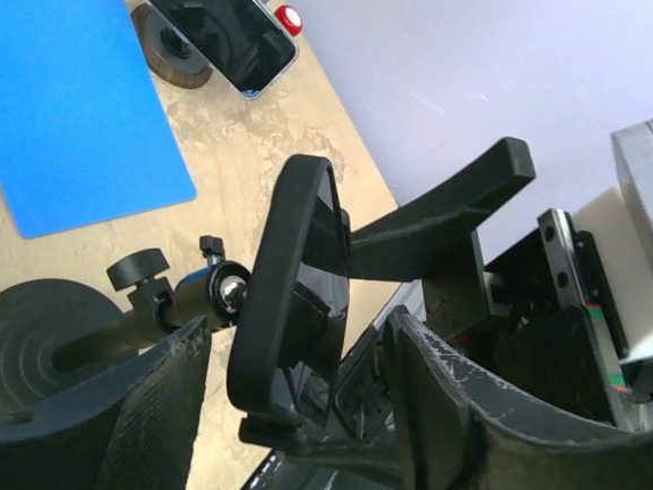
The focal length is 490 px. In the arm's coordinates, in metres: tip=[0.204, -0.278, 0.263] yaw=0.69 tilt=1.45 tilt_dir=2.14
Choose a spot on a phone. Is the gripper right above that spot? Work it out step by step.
Phone: pixel (223, 22)
Where the gripper would land: (19, 438)
Gap right in the image ~ 0.029 m
Gap up in the image ~ 0.347 m
Image right, in the arm's axes = (cos(yaw), sin(yaw)) = (cos(0.69), sin(0.69)) = (0.771, 0.637)
Image up, in the arm's axes = (-sin(yaw), cos(yaw)) = (-0.637, 0.771)
Move = gap right * image right + gap up * image up = 0.029 * (0.771, 0.637) + 0.347 * (-0.637, 0.771) = (-0.199, 0.286) m
Target = tip + move = (0.204, -0.278) + (-0.199, 0.286) = (0.005, 0.008) m
Distance to move = sqrt((-0.199)**2 + 0.286**2) = 0.348 m
Lined up (within 0.02 m)? 0.348 >= 0.02, so no
